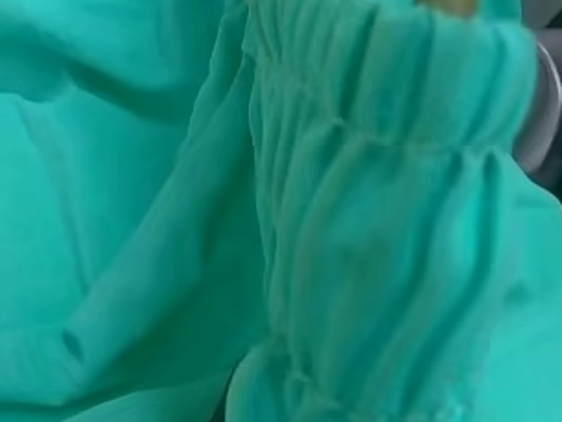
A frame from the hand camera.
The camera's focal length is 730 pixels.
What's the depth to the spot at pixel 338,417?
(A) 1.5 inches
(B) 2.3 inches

B

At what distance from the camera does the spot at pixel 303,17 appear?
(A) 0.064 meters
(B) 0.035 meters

A

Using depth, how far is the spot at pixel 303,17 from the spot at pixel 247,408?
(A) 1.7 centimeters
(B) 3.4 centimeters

B

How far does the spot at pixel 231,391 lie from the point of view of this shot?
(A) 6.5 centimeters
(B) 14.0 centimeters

A

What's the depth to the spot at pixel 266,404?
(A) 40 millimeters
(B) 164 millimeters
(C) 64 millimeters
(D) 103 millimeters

C

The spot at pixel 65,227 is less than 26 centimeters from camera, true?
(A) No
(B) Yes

B

